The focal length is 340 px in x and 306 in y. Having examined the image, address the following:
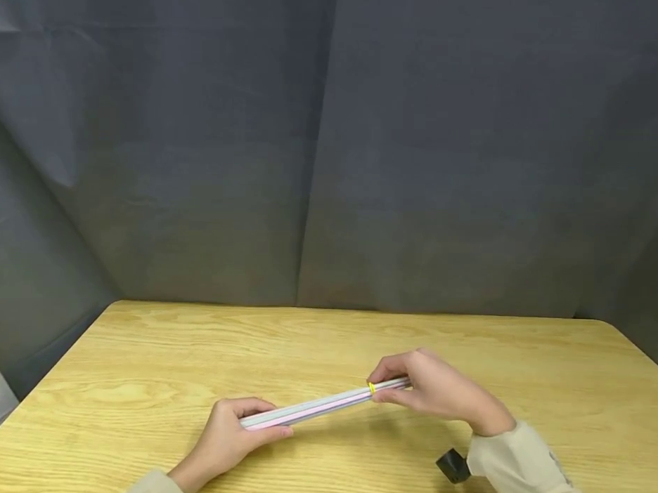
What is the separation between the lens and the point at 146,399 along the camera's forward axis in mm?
490

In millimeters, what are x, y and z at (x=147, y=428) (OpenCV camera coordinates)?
(-247, 275, 450)

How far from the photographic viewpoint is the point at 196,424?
0.459m

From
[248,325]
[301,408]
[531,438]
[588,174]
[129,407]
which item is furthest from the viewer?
[248,325]

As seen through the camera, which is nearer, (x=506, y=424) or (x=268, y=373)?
(x=506, y=424)

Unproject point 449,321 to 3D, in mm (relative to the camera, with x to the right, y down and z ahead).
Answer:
(224, 158, 668)

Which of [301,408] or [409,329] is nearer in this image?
[301,408]

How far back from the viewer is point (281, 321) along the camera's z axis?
0.658 m

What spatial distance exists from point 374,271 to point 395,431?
270mm

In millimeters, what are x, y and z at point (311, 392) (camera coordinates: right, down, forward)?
(-27, 242, 512)

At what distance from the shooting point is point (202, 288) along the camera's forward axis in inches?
26.41

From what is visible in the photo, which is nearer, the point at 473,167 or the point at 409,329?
the point at 473,167

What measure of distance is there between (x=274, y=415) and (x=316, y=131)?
1.307ft

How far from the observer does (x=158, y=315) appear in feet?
2.161

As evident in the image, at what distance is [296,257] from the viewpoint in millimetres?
606

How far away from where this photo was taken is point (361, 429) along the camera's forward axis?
0.465 metres

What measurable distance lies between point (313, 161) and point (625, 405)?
0.588 meters

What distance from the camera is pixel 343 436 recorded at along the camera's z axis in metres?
0.452

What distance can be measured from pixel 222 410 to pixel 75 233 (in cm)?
41.5

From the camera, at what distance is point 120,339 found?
0.601m

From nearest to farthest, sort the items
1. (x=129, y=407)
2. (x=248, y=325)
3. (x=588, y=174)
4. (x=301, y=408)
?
(x=301, y=408), (x=129, y=407), (x=588, y=174), (x=248, y=325)

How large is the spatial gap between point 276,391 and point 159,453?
17.2 cm

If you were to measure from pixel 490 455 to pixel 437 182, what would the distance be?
1.191 ft
